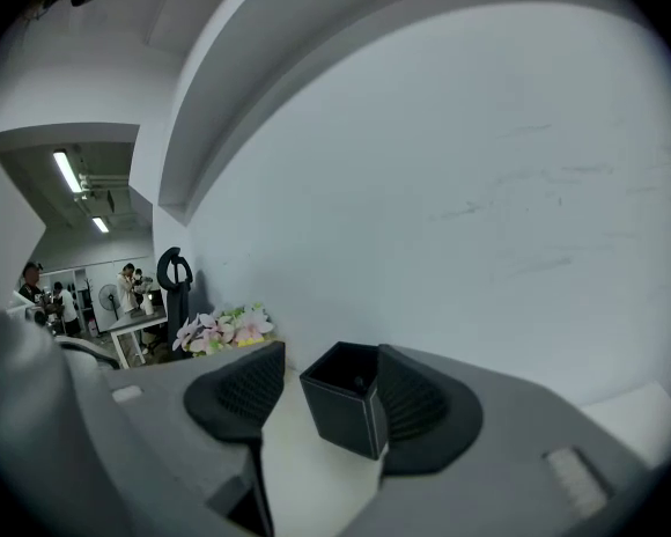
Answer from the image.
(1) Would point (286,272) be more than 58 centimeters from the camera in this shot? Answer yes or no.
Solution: no
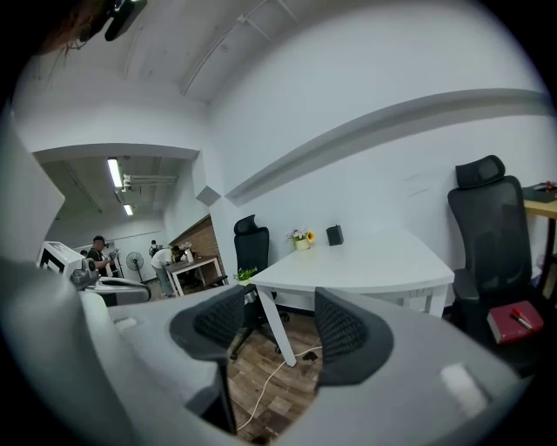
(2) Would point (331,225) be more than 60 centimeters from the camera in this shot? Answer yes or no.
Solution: yes
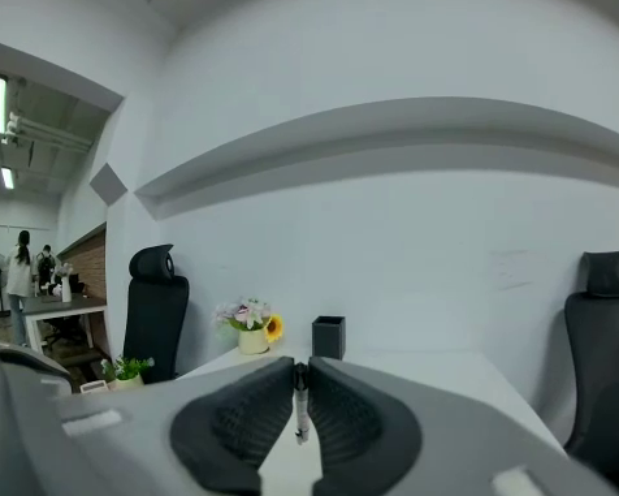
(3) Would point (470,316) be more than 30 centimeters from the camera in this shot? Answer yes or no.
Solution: yes
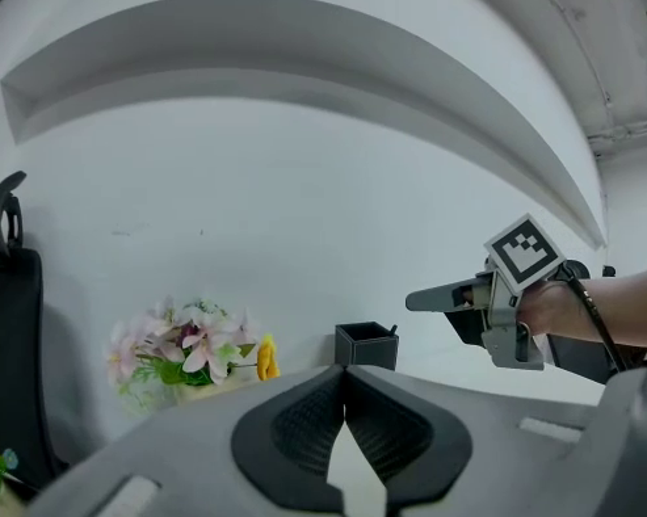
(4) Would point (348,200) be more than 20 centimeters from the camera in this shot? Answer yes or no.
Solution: yes
